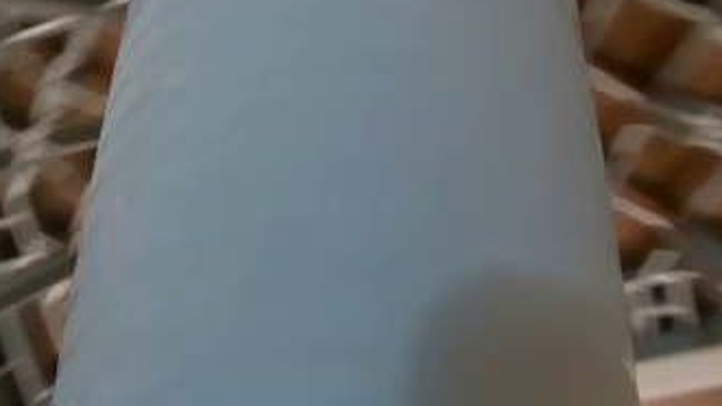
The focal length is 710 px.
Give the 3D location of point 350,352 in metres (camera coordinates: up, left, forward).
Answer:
(-0.013, 0.001, 0.062)

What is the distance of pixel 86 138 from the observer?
329 mm

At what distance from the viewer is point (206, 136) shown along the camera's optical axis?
0.074m

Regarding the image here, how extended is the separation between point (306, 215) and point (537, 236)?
0.95 inches

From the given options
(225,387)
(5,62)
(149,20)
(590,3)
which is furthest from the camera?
(5,62)

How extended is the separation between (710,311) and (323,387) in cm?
27.1

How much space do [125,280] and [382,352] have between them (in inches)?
1.13

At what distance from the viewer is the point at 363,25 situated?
76 mm

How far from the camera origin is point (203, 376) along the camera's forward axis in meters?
0.063

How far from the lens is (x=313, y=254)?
66 mm

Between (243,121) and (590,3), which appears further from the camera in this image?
(590,3)

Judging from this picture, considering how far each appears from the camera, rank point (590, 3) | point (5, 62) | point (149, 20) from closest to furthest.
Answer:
1. point (149, 20)
2. point (590, 3)
3. point (5, 62)

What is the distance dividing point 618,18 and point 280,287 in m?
0.255

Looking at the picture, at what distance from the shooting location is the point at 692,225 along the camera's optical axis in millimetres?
289

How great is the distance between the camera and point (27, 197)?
334mm

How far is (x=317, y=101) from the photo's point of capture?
0.072 meters

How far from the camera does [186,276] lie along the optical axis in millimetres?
68

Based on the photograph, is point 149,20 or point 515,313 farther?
point 149,20

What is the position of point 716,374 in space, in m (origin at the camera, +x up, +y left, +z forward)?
(-0.069, -0.142, 0.284)

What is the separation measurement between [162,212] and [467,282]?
32mm

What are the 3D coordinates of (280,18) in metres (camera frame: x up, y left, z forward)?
(0.020, 0.009, 0.077)

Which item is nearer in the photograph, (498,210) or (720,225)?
(498,210)
